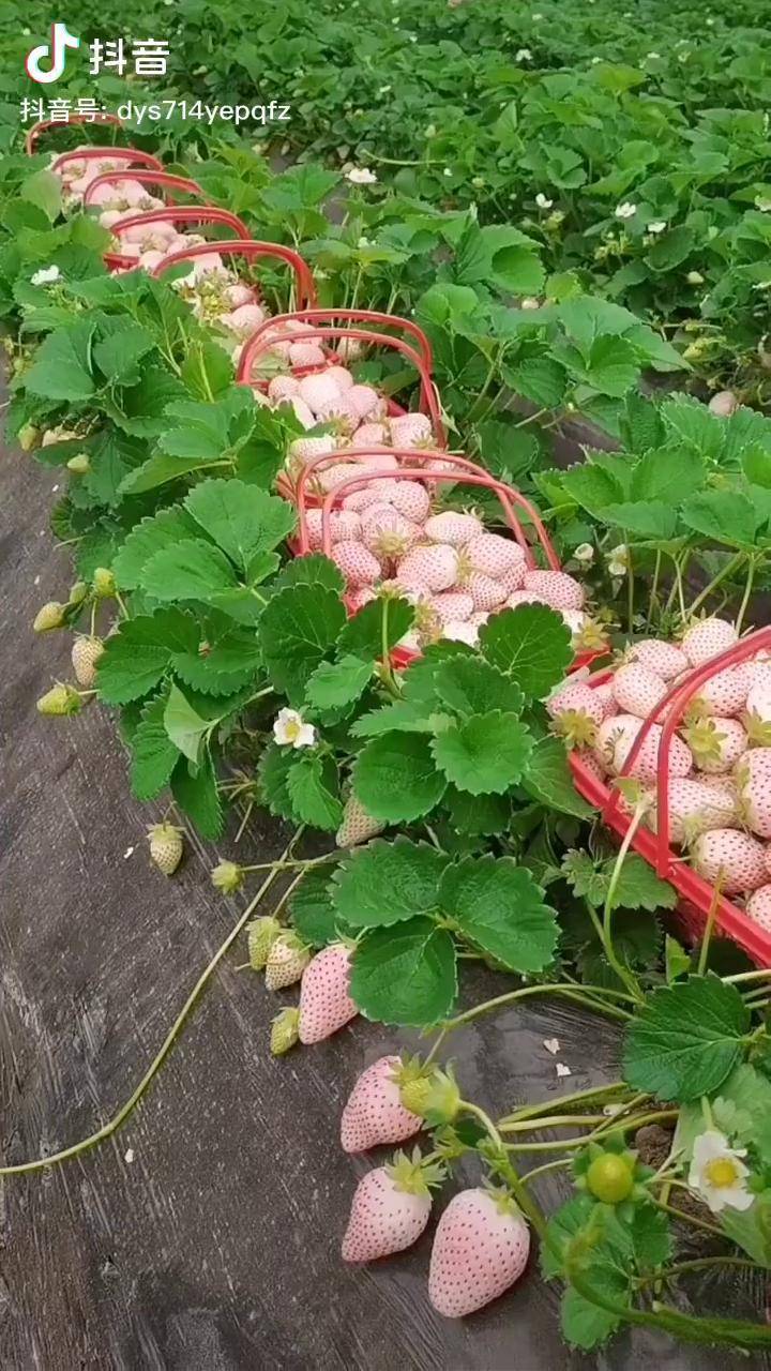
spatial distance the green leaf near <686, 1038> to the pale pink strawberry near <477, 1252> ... 5 inches.
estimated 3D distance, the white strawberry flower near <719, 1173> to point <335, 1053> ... 10 inches.
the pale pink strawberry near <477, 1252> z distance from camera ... 29 inches.
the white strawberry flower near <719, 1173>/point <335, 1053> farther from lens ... Point <335, 1053>.
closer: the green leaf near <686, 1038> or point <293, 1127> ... The green leaf near <686, 1038>.
